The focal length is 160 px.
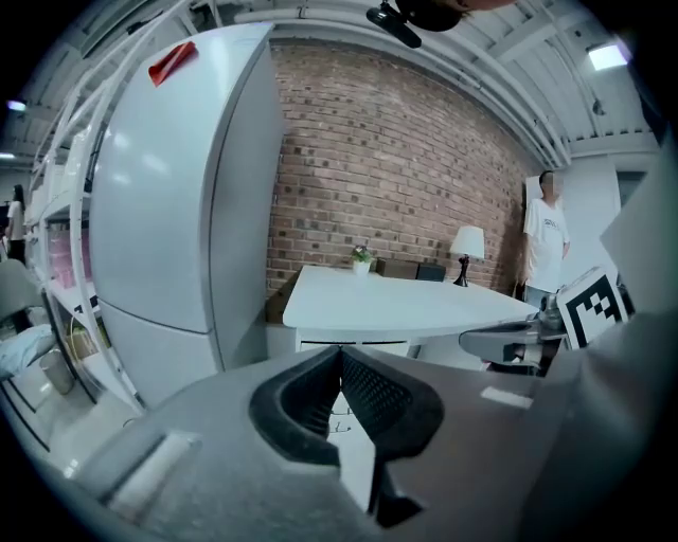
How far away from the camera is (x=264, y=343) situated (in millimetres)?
841

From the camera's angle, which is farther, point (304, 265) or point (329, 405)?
point (304, 265)

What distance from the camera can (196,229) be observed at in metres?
0.236

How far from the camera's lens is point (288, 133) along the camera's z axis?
729 mm

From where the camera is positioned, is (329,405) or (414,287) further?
(414,287)

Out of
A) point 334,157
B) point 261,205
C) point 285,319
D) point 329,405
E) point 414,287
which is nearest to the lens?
point 329,405

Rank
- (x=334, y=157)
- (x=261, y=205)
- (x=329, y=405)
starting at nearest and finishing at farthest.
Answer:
(x=329, y=405) < (x=261, y=205) < (x=334, y=157)

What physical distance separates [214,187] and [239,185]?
132mm

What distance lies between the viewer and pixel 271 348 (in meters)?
0.914

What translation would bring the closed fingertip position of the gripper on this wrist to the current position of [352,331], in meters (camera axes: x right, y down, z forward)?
(0.022, 0.109, 0.278)

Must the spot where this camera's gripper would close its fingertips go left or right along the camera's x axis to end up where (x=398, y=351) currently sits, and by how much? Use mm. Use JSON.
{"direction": "right", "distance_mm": 162}

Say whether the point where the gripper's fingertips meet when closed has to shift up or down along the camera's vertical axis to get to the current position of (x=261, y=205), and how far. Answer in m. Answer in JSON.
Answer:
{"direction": "up", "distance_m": 0.312}

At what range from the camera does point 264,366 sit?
73mm

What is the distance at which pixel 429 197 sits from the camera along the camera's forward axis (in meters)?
0.924

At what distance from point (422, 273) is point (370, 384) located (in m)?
0.913

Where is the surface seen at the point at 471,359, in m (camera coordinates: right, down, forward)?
(0.683, 0.476, 0.624)

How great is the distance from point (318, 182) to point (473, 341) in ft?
2.979

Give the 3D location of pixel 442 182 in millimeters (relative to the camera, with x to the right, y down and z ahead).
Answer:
(703, -589, 918)

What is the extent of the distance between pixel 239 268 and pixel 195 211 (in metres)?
0.266

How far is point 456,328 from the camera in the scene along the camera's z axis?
0.462 m

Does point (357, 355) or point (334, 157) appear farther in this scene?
point (334, 157)

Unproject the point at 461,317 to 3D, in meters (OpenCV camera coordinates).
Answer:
(0.402, 0.164, 0.446)

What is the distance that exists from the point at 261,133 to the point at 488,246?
1721 mm

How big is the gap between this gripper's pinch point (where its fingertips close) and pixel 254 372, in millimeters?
67

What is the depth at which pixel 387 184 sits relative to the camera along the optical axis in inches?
34.21

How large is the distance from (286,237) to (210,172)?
609mm

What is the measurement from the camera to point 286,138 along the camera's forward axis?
733mm
